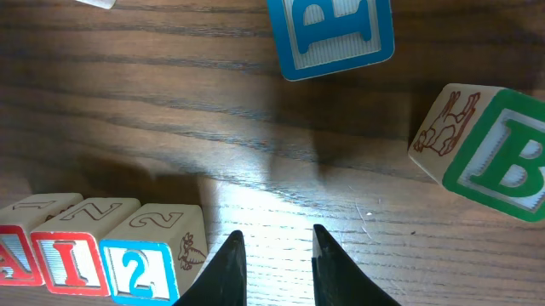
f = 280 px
What is the block at pixel x=475, y=148's position relative to the fingertips, in the tool frame? Reply in plain English.

Looks like 56 mm right, 41 mm up and 3 mm back.

Under 100 mm from my fingertips to the cube at pixel x=154, y=252? Write 1 for yes and 0 for no.

1

